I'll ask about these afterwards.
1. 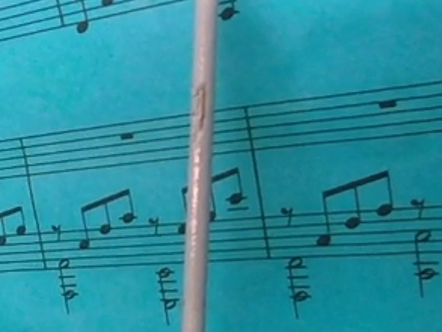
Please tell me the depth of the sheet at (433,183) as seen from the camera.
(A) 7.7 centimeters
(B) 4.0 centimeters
A
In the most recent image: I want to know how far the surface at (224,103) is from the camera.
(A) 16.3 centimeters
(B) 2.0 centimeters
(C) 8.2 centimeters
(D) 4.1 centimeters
C
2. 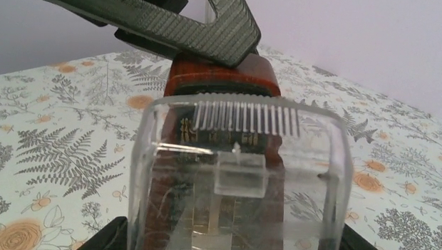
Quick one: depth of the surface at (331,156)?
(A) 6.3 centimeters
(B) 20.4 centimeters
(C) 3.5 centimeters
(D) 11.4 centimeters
A
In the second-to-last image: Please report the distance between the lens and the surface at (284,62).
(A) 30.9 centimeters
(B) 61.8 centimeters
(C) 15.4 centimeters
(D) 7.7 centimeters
D
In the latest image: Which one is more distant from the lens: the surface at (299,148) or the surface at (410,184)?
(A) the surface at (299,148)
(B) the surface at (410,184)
B
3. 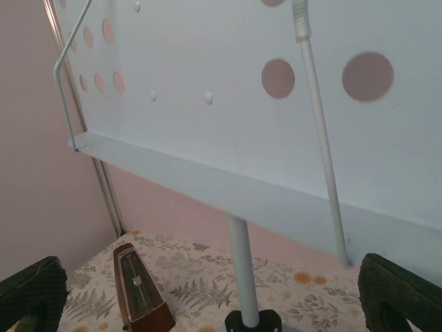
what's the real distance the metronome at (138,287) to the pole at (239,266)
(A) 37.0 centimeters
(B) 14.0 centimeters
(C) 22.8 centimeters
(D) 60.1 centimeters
A
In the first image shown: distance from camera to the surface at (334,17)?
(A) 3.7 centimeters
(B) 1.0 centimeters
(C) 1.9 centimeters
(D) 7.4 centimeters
D
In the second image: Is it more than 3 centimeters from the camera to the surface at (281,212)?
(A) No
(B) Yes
B
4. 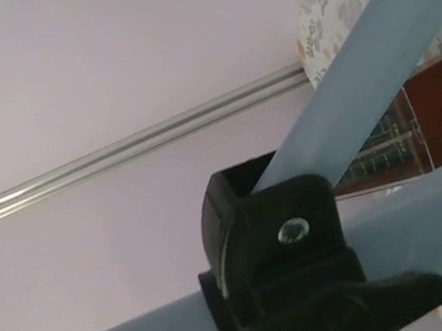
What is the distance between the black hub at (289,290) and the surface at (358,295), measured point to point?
1.3 centimeters
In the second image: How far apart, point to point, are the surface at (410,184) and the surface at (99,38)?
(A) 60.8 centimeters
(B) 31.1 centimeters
A
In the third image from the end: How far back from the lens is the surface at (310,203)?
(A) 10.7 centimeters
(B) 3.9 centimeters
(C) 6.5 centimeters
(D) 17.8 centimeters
C
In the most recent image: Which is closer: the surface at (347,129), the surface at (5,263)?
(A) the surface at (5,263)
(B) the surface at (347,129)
B
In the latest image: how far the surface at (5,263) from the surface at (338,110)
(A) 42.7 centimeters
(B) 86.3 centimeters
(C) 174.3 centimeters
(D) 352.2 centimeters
B
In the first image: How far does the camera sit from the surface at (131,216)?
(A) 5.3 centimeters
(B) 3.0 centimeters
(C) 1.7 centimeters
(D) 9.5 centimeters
D
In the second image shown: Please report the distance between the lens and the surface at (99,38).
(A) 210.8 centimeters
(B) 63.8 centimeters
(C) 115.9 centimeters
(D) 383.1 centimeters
B
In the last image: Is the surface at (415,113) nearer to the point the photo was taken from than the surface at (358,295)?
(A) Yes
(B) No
B
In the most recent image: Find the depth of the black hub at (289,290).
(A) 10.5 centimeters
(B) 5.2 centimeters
A
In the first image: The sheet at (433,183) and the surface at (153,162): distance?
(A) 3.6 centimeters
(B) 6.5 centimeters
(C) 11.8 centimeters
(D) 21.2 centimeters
A
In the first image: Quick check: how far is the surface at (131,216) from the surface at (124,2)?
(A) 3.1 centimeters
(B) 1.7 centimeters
A
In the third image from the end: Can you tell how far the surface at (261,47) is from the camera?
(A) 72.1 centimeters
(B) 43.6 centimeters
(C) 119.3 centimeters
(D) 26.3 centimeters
A
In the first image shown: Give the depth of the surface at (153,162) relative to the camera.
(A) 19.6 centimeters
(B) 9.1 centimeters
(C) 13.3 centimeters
B
